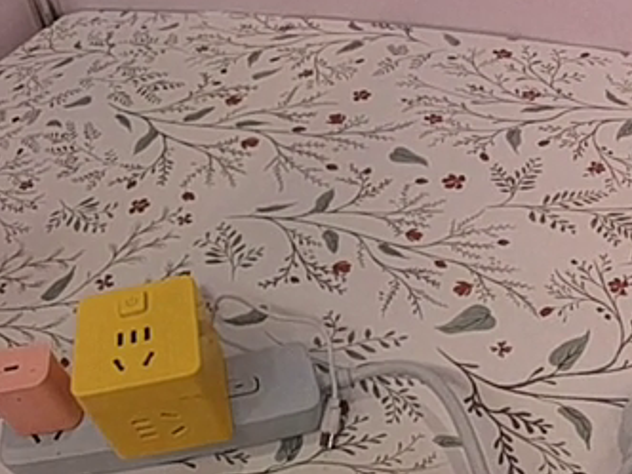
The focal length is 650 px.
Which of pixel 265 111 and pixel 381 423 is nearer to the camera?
pixel 381 423

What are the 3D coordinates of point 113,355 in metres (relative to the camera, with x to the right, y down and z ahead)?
(-0.088, 0.052, 0.271)

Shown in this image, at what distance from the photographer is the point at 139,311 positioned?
0.286m

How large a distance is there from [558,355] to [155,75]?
1.599 feet

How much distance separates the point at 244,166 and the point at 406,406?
24.7 centimetres

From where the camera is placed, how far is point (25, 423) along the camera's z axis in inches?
11.91

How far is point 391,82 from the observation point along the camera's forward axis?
1.851 ft

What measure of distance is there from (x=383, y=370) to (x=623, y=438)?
132 mm

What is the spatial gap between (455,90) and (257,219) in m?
0.215

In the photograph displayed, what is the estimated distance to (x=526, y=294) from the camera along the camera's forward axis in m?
0.373

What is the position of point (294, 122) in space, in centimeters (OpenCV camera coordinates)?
(-1.8, -9.6, 53.9)

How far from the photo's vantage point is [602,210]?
412mm

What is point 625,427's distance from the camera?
28.2 cm

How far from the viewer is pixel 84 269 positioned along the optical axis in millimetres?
442

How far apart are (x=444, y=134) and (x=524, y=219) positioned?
11.2 centimetres

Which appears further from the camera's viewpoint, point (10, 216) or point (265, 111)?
point (265, 111)

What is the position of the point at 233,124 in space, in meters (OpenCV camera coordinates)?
(-0.071, -0.096, 0.550)

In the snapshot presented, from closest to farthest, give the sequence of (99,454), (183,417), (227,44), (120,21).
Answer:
(183,417)
(99,454)
(227,44)
(120,21)

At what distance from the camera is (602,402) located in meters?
0.312

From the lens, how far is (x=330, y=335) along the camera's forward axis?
1.225ft

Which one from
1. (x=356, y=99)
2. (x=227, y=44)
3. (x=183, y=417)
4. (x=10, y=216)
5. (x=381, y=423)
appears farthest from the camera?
(x=227, y=44)

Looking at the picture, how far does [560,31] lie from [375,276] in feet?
1.116

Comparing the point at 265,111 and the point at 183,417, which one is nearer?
the point at 183,417
